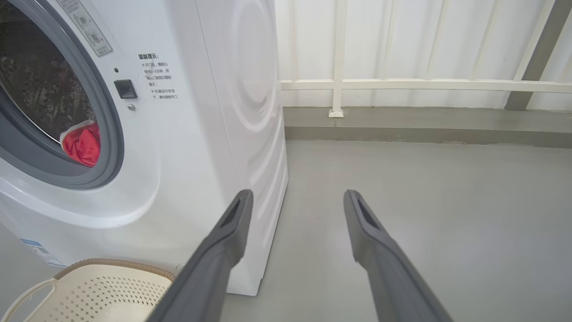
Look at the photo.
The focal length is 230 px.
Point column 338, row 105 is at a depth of 1219 millimeters.
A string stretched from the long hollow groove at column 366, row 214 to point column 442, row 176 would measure 972 millimeters.
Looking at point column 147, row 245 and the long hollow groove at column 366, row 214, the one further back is point column 147, row 245.
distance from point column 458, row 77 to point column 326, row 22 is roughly 694 millimeters
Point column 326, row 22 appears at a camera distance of 1126 millimeters.
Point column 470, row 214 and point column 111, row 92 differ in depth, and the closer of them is point column 111, row 92.
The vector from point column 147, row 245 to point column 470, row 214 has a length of 907 millimeters.
